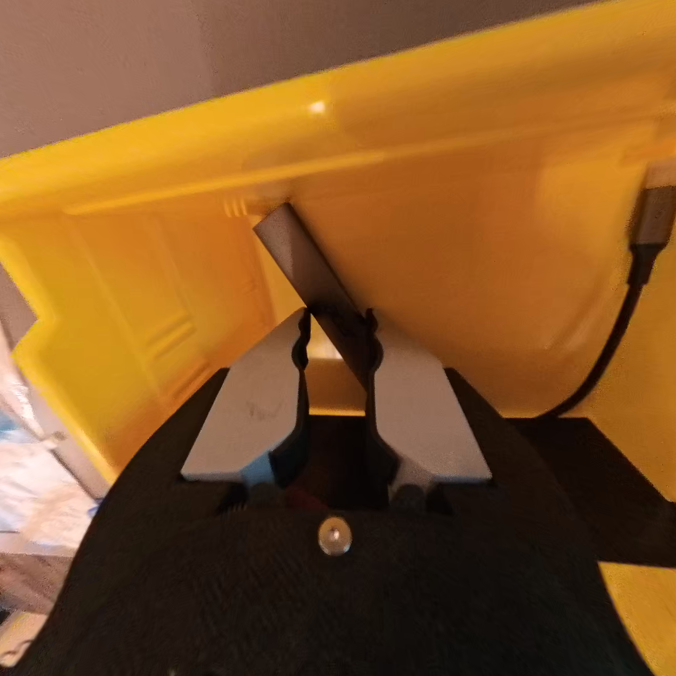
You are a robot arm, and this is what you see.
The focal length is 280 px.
- Out of the surface at <280, 385> and the surface at <607, 238>, which one is the farther away? Tell me briefly.
- The surface at <607, 238>, I'd say.
- How far into the scene is the surface at <191, 454>, counting from the camera? Tell me briefly.
- About 67 millimetres from the camera.
- What's the depth of the surface at <527, 258> in this frame? Answer in a sentence.
- Its depth is about 133 millimetres.
- The surface at <191, 454> is how far from the surface at <47, 565>? Tell me briefly.
- Close to 4724 millimetres.
- dist the surface at <527, 258> to the surface at <280, 385>? Tell me briefly.
- Around 127 millimetres.
- For this image, determine the depth of the surface at <224, 182>. Answer in a sentence.
- That's 67 millimetres.
- whats closer to the camera the surface at <47, 565> or the surface at <144, 431>
Answer in a sentence.
- The surface at <144, 431> is the nearer one.
